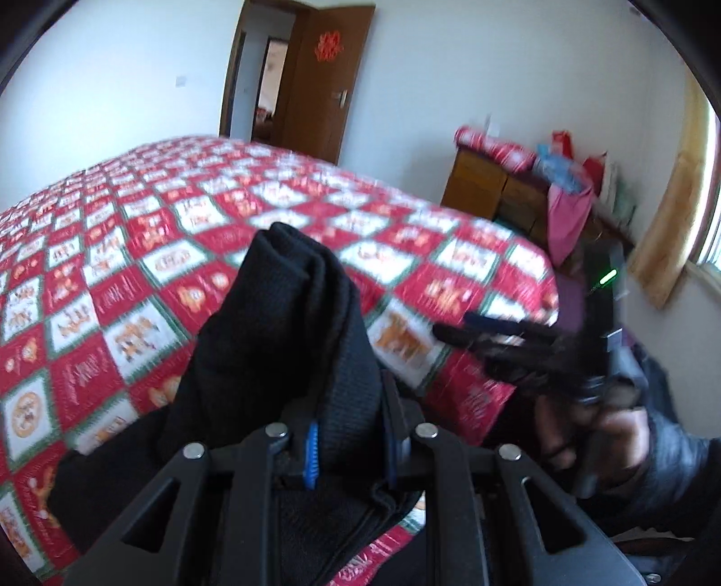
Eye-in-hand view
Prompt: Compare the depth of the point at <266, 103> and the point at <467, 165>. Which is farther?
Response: the point at <266, 103>

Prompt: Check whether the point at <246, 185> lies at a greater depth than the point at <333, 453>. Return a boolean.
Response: true

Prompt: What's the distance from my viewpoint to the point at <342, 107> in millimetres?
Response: 2079 mm

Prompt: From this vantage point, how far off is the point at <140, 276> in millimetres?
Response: 286 mm

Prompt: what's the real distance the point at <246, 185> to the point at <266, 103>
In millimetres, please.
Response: 4376 mm

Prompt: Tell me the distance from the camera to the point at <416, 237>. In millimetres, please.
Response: 438 mm

